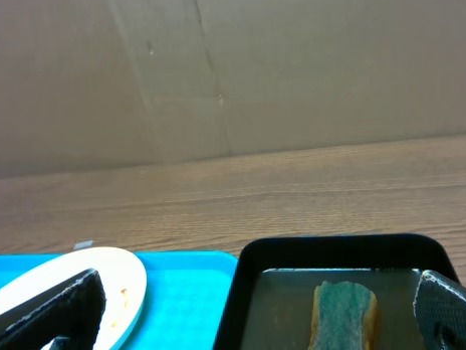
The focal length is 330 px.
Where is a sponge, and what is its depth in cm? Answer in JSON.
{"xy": [344, 304], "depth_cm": 26.4}
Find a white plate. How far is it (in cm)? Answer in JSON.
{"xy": [119, 268], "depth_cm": 37.1}
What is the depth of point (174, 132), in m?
0.654
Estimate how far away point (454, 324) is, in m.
0.076
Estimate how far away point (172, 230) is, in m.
0.458
